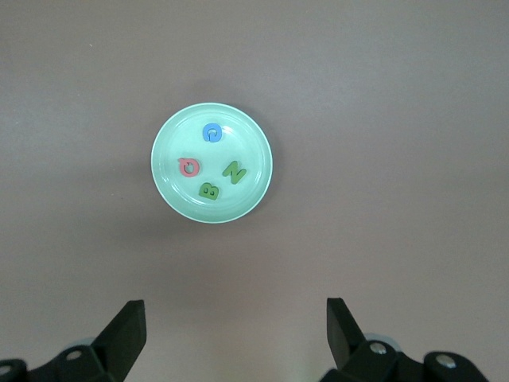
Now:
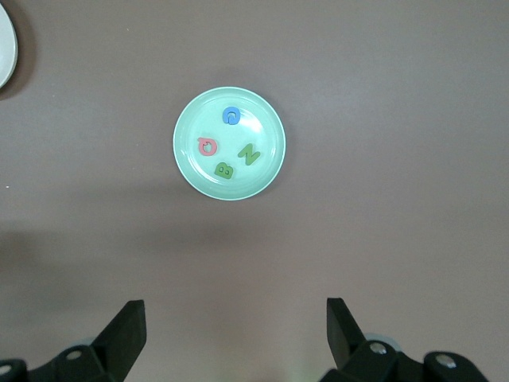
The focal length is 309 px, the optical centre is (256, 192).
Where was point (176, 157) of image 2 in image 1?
[156, 181]
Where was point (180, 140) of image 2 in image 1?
[159, 162]
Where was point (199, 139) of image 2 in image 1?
[179, 160]
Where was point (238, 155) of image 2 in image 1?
[223, 174]
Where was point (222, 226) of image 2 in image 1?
[211, 248]
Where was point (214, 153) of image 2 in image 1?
[197, 173]
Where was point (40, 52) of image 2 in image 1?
out of view
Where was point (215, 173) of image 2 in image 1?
[200, 194]
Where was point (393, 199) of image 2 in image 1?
[390, 209]
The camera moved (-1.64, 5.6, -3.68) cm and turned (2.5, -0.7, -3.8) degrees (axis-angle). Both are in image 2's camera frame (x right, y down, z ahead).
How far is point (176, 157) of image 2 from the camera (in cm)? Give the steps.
Same point in image 1: (156, 181)
Lens distortion: small
Corrected for the turn = (156, 181) rotated by (-2.5, 0.7, 3.8) degrees = (161, 188)
Shift in y = 188 - 157 = 31 px
Pixels from centre = 188 - 192 = -4 px
Depth = (focal length × move down - pixels from centre × move ahead) / shift = (309 × 5.6 - (-4) × (-3.68)) / 31 = (1730.4 - 14.72) / 31 = 1715.68 / 31 = 55.3 cm
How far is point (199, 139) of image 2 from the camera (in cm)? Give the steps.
Same point in image 1: (179, 160)
Lens distortion: small
Corrected for the turn = (179, 160) rotated by (-2.5, 0.7, 3.8) degrees = (185, 169)
Shift in y = 169 - 139 = 30 px
Pixels from centre = 169 - 192 = -23 px
Depth = (focal length × move down - pixels from centre × move ahead) / shift = (309 × 5.6 - (-23) × (-3.68)) / 30 = (1730.4 - 84.64) / 30 = 1645.76 / 30 = 54.9 cm
